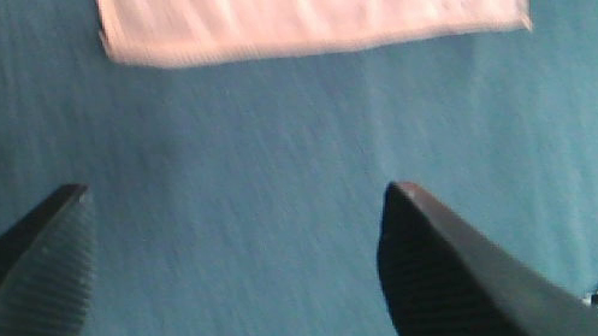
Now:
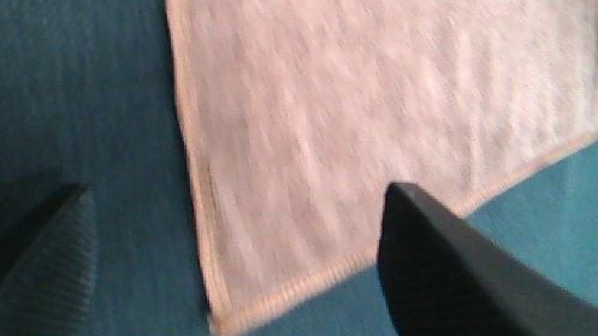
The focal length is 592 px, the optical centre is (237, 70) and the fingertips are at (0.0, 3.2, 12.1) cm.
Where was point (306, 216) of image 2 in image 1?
out of view
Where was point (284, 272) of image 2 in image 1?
[176, 30]
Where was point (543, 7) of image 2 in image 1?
out of view
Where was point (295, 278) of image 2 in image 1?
[186, 36]
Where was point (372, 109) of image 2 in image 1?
out of view
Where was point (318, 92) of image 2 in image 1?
out of view
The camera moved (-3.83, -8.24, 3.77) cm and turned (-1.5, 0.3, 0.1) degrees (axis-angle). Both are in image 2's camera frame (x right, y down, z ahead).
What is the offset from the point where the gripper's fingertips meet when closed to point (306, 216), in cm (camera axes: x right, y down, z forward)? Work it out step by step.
Same point in image 1: out of view, so can't triangulate
Depth by eye ≈ 19.0 cm
Right of the camera = (x − centre x) × depth / focal length = (306 − 237) × 19.0 / 592 = 2.2 cm
Down from the camera = (y − centre y) × depth / focal length = (216 − 70) × 19.0 / 592 = 4.7 cm
From the fingertips = (right, down, depth) − fingertips = (2.2, 4.7, 19.0) − (0.0, 3.2, 12.1) = (2.2, 1.5, 6.9) cm
If I closed now, would that point be between the fingertips? no
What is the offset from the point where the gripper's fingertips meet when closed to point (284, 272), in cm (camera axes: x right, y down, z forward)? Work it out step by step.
Same point in image 1: (176, 30)
Lens distortion: small
Without the rotation = (176, 30) rotated by (1.5, -0.3, -0.1) degrees = (173, 14)
Shift in y = 14 − 272 = -258 px
Pixels from centre = 14 − 70 = -56 px
Depth = (focal length × move down − pixels from centre × move ahead) / shift = (592 × (-8.24) − (-56) × 3.77) / (-258) = (-4878.08 − (-211.12)) / (-258) = -4666.96 / (-258) = 18.1 cm
Right of the camera = (x − centre x) × depth / focal length = (284 − 237) × 18.1 / 592 = 1.4 cm
Down from the camera = (y − centre y) × depth / focal length = (272 − 70) × 18.1 / 592 = 6.2 cm
From the fingertips = (right, down, depth) − fingertips = (1.4, 6.2, 18.1) − (0.0, 3.2, 12.1) = (1.4, 3.0, 6.0) cm
If I closed now, would that point be between the fingertips? no
